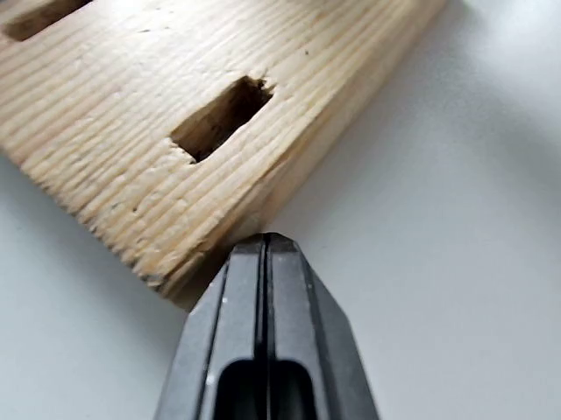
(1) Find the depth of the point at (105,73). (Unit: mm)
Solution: I'd say 93 mm.
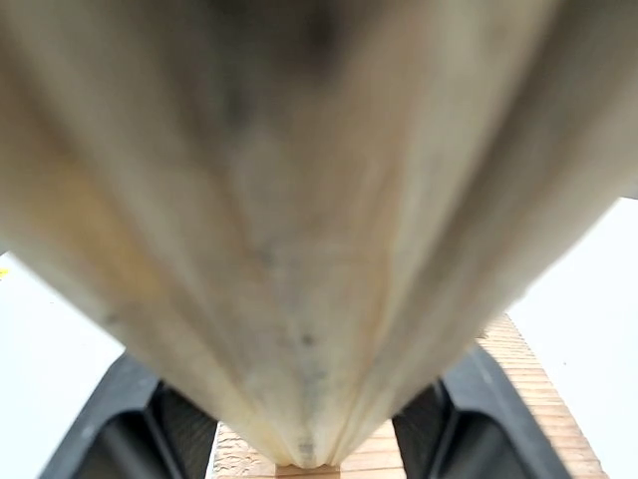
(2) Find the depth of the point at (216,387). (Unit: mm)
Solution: I'd say 58 mm.
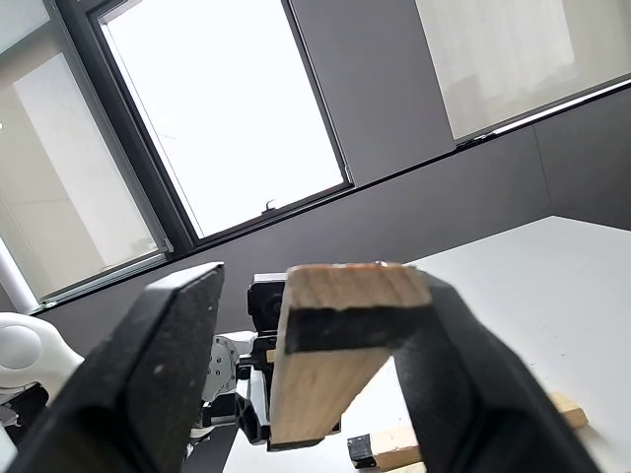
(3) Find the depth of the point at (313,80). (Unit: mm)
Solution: I'd say 1401 mm.
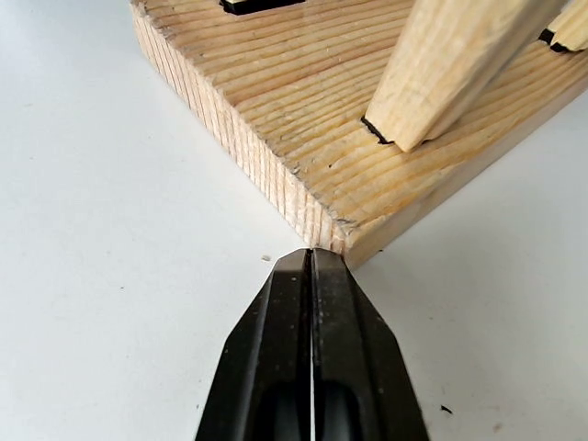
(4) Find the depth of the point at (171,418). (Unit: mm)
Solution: I'd say 82 mm.
